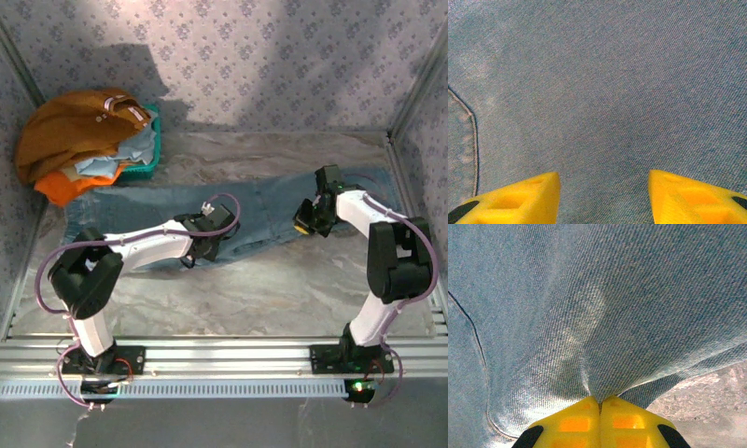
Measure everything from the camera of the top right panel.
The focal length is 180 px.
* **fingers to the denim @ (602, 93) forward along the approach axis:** 0.06 meters
